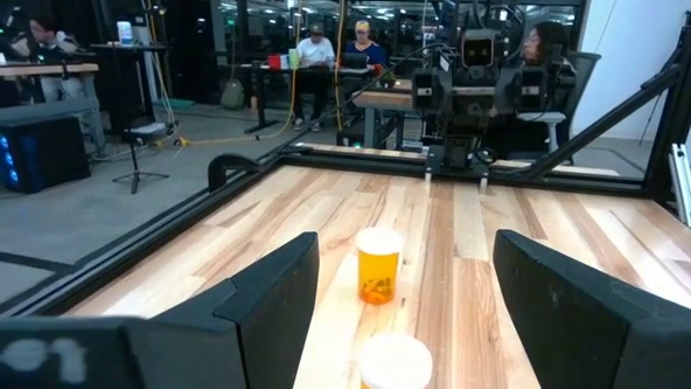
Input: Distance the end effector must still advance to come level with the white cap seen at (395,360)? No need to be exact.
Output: 3 inches
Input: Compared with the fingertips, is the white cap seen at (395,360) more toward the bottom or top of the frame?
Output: bottom
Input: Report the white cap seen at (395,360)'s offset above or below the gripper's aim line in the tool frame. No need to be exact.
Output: 5 inches down
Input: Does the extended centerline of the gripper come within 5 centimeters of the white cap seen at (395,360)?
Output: no
